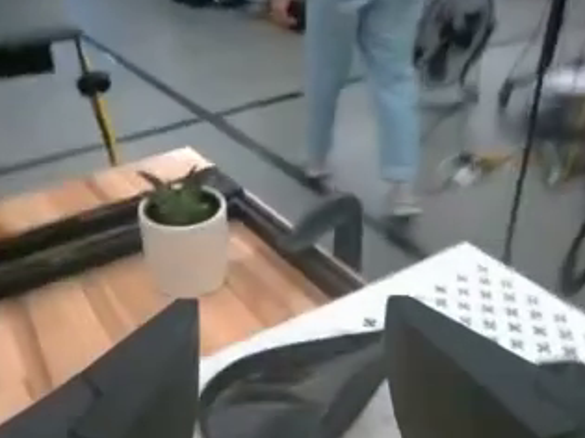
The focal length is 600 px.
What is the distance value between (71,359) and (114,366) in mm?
417

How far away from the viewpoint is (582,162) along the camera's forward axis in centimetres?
262.3

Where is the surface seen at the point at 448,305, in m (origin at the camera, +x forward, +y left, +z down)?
(0.308, -0.077, 0.043)

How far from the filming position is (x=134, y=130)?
9.466 feet

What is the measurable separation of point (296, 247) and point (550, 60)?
119.68 inches

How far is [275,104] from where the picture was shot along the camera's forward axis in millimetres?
3171

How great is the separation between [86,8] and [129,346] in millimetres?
5395

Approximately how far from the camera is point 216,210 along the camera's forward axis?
511 mm

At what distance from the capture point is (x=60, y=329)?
477 mm

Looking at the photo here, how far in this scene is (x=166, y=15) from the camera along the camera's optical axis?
15.264ft

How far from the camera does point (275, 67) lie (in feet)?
11.941

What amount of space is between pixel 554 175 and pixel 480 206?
44.6 cm

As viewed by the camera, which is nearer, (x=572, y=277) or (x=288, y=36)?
(x=572, y=277)

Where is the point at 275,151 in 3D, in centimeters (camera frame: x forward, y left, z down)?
(273.0, 8.2, -30.5)

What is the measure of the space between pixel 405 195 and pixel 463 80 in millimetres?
1290

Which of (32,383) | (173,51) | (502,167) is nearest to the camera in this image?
(32,383)

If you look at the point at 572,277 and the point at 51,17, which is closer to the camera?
the point at 51,17

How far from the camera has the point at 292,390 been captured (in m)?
0.238

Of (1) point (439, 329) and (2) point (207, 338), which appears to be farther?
(2) point (207, 338)

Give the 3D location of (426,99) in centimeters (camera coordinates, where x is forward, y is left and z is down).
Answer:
(322.3, -69.1, -62.6)

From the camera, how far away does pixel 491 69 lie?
11.662 feet

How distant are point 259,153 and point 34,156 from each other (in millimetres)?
1015

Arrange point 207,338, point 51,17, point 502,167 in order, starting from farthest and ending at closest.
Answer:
1. point 502,167
2. point 51,17
3. point 207,338
